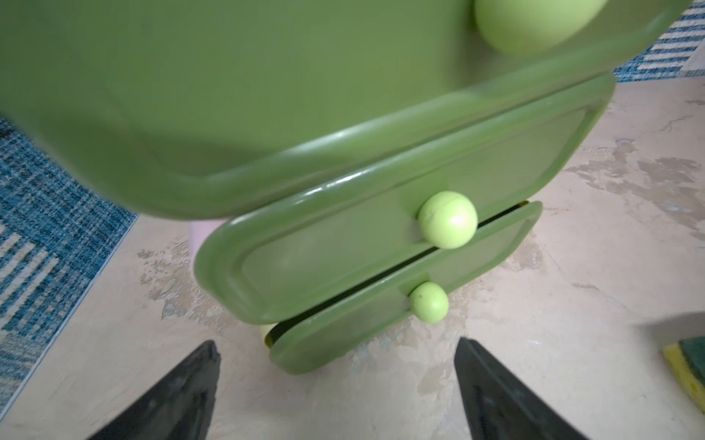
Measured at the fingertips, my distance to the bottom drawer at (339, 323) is 4.3 centimetres.
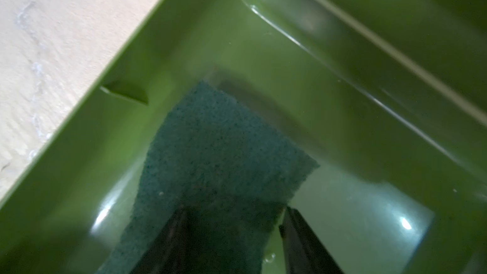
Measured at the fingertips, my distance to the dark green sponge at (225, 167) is 2.5 centimetres.
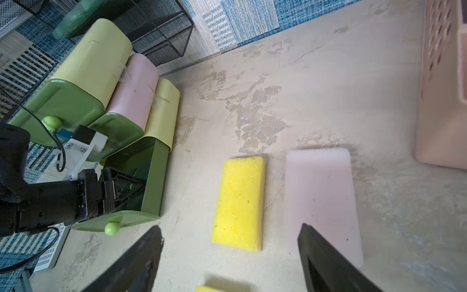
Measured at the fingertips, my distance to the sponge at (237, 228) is 13.3 centimetres.
